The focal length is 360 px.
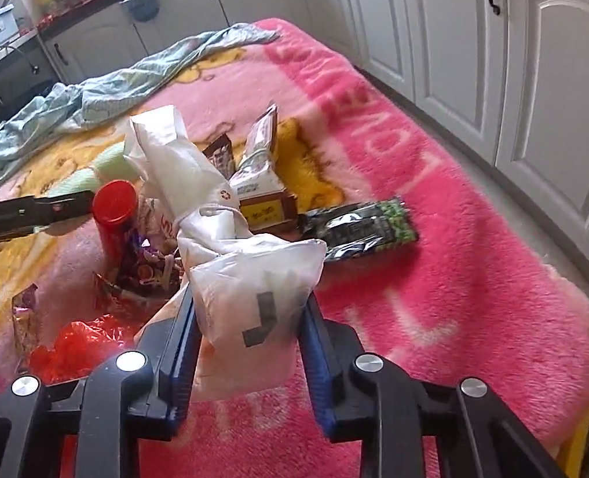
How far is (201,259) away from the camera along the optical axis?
4.98 inches

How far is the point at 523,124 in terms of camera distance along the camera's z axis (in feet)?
2.237

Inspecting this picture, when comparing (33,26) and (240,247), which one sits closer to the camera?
(240,247)

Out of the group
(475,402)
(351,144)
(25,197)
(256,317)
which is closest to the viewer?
(475,402)

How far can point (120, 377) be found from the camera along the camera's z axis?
0.071 metres

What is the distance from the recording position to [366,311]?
20.4 centimetres

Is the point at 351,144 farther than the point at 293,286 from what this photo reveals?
Yes

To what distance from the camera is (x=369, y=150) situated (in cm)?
29.7

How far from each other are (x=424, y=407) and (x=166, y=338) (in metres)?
0.070

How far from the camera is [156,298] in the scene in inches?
8.59

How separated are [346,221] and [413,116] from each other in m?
1.156

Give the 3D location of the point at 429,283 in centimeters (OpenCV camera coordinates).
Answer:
(7.9, 2.7, 19.6)

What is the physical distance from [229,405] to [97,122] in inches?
18.89

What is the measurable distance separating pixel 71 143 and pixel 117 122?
89 mm

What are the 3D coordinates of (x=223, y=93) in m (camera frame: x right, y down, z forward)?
(-0.092, -0.193, 0.436)

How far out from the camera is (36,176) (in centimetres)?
42.4

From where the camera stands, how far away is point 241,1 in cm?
138.2
